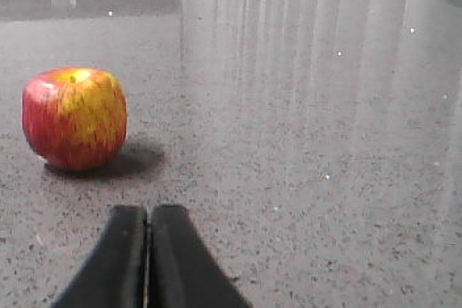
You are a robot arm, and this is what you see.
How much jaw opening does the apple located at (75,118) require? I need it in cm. 7.0
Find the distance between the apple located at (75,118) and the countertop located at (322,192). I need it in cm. 16.3
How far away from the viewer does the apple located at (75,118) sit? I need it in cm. 41.8
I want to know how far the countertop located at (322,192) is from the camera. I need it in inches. 16.0
